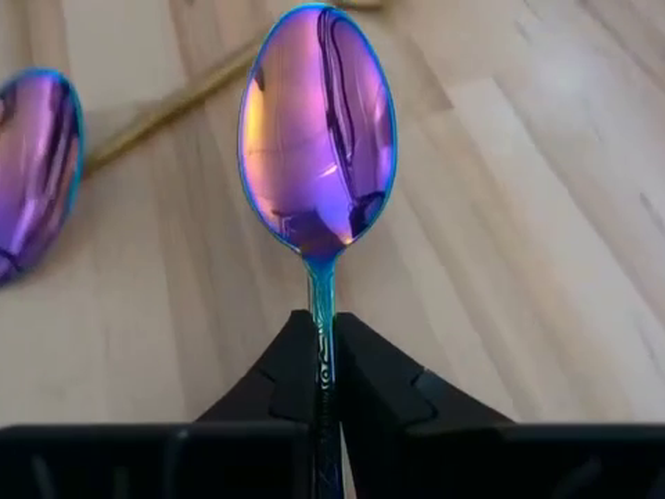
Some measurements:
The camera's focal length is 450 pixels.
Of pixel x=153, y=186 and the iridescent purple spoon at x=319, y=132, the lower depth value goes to the iridescent purple spoon at x=319, y=132.
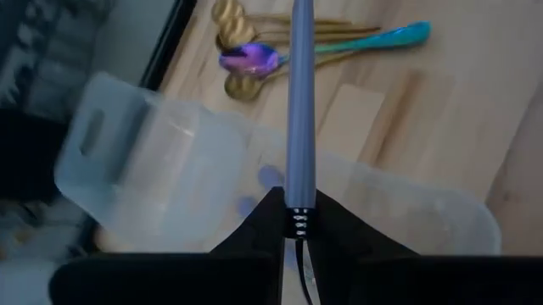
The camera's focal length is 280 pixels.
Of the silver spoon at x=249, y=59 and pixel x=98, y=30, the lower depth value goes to the silver spoon at x=249, y=59.
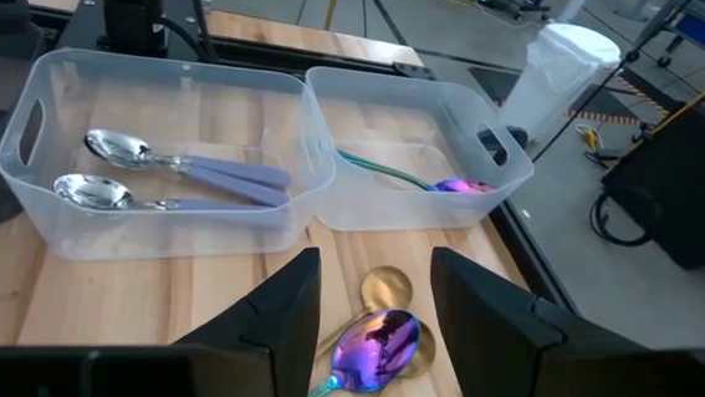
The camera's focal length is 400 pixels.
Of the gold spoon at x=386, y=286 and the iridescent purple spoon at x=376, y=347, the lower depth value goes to the iridescent purple spoon.
